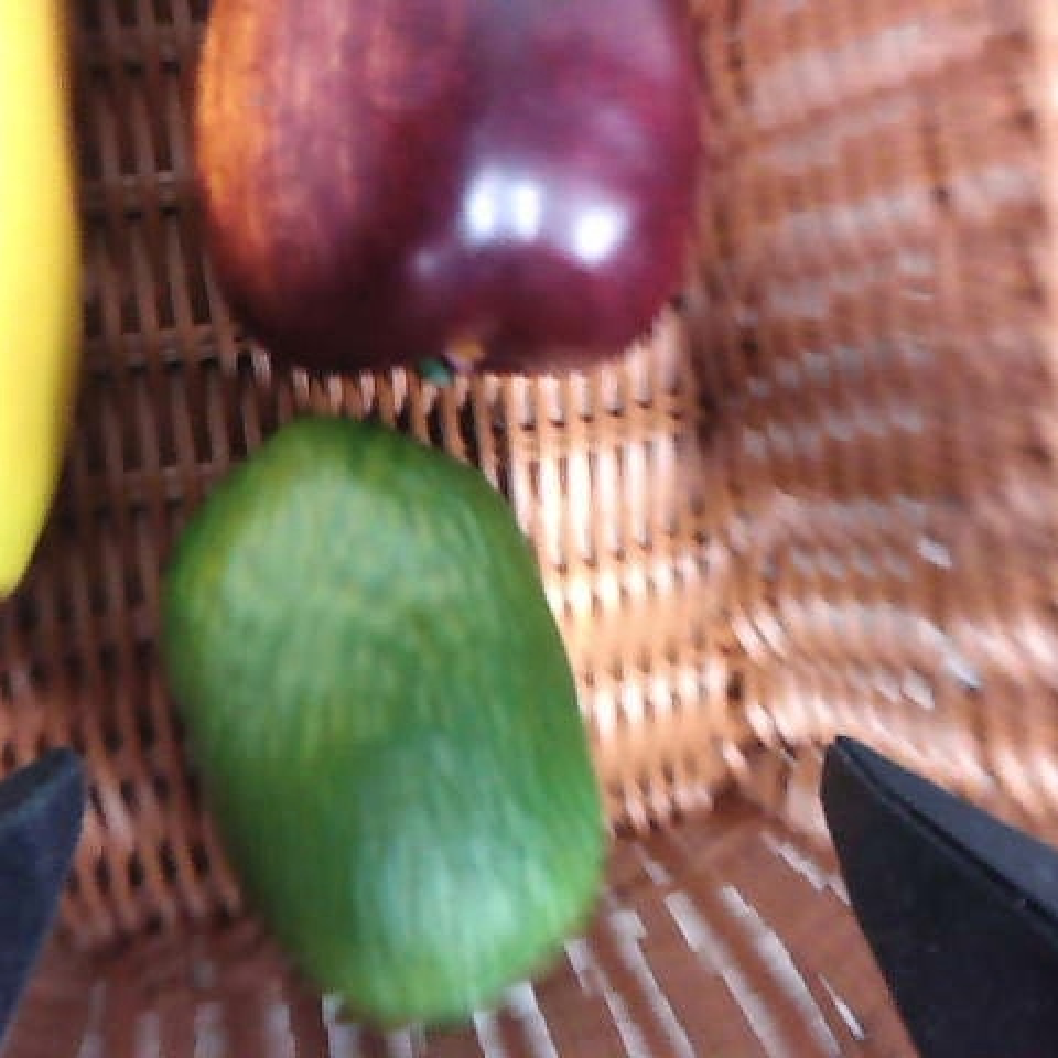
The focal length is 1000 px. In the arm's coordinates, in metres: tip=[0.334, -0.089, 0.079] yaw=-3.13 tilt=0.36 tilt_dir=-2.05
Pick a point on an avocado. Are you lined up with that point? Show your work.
Avocado: at (386, 715)
Going straight down, the gripper lands at: (465, 771)
Offset right in the picture ≈ -0.010 m
Offset up in the picture ≈ 0.008 m
Picture right, in the arm's axes = (cos(yaw), sin(yaw)) = (cos(-3.13), sin(-3.13)) = (-1.000, -0.012)
Picture up, in the arm's axes = (-sin(yaw), cos(yaw)) = (0.012, -1.000)
Move = offset right * picture right + offset up * picture up = -0.010 * (-1.000, -0.012) + 0.008 * (0.012, -1.000) = (0.010, -0.008) m
Target = tip + move = (0.334, -0.089) + (0.010, -0.008) = (0.344, -0.097) m
Distance to move = sqrt(0.010^2 + (-0.008)^2) = 0.013 m
Lined up (within 0.02 m)? 0.013 < 0.02, so yes
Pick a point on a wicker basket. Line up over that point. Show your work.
Wicker basket: at (882, 441)
Going straight down, the gripper lands at: (465, 771)
Offset right in the picture ≈ 0.065 m
Offset up in the picture ≈ 0.041 m
Picture right, in the arm's axes = (cos(yaw), sin(yaw)) = (cos(-3.13), sin(-3.13)) = (-1.000, -0.012)
Picture up, in the arm's axes = (-sin(yaw), cos(yaw)) = (0.012, -1.000)
Move = offset right * picture right + offset up * picture up = 0.065 * (-1.000, -0.012) + 0.041 * (0.012, -1.000) = (-0.065, -0.042) m
Target = tip + move = (0.334, -0.089) + (-0.065, -0.042) = (0.269, -0.131) m
Distance to move = sqrt((-0.065)^2 + (-0.042)^2) = 0.077 m
Lined up before moving (within 0.02 m)? 0.077 >= 0.02, so no
